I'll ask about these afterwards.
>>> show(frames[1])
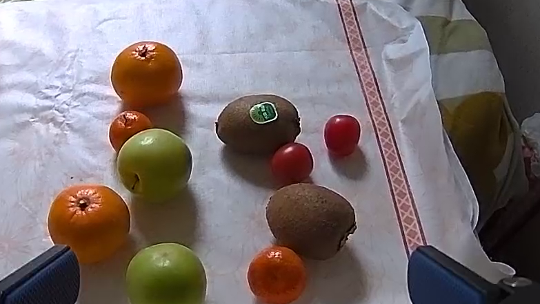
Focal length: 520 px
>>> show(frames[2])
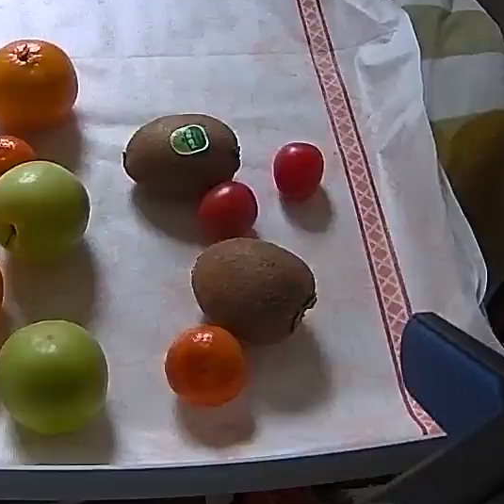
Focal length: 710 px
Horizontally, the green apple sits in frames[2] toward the left.
